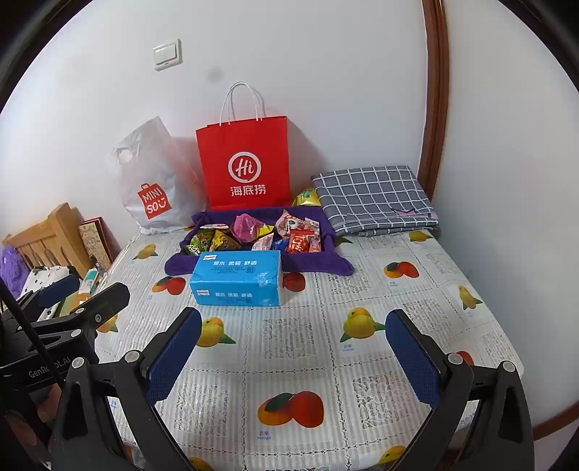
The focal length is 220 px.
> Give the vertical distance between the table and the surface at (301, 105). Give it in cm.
30.2 cm
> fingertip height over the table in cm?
19.6 cm
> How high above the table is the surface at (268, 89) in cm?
35.5 cm
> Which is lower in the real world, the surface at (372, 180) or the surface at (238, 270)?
The surface at (238, 270)
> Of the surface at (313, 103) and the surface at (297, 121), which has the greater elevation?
The surface at (313, 103)
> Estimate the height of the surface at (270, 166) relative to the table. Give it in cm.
15.0 cm
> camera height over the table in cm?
30.2 cm
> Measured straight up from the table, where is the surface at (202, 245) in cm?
4.8 cm
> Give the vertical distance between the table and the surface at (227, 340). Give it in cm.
0.0 cm
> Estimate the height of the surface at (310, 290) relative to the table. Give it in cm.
0.0 cm
